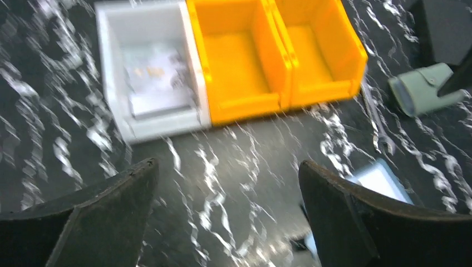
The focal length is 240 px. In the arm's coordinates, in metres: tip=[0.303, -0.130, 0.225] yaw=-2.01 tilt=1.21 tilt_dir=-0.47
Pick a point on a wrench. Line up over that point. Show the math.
Wrench: at (382, 139)
Where the gripper would land: (215, 196)
Offset right in the picture ≈ 0.277 m
Offset up in the picture ≈ 0.094 m
Picture right, in the arm's axes = (cos(yaw), sin(yaw)) = (cos(-2.01), sin(-2.01)) = (-0.425, -0.905)
Picture up, in the arm's axes = (-sin(yaw), cos(yaw)) = (0.905, -0.425)
Move = offset right * picture right + offset up * picture up = 0.277 * (-0.425, -0.905) + 0.094 * (0.905, -0.425) = (-0.033, -0.291) m
Target = tip + move = (0.303, -0.130) + (-0.033, -0.291) = (0.270, -0.421) m
Length of the move = sqrt((-0.033)^2 + (-0.291)^2) = 0.293 m
Lined up already (within 0.02 m)? 0.293 >= 0.02, so no
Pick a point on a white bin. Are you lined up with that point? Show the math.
White bin: at (143, 30)
Where the gripper would land: (215, 196)
Offset right in the picture ≈ -0.116 m
Offset up in the picture ≈ 0.234 m
Picture right, in the arm's axes = (cos(yaw), sin(yaw)) = (cos(-2.01), sin(-2.01)) = (-0.425, -0.905)
Picture up, in the arm's axes = (-sin(yaw), cos(yaw)) = (0.905, -0.425)
Move = offset right * picture right + offset up * picture up = -0.116 * (-0.425, -0.905) + 0.234 * (0.905, -0.425) = (0.261, 0.006) m
Target = tip + move = (0.303, -0.130) + (0.261, 0.006) = (0.564, -0.124) m
Length of the move = sqrt(0.261^2 + 0.006^2) = 0.261 m
Lined up (within 0.02 m)? 0.261 >= 0.02, so no
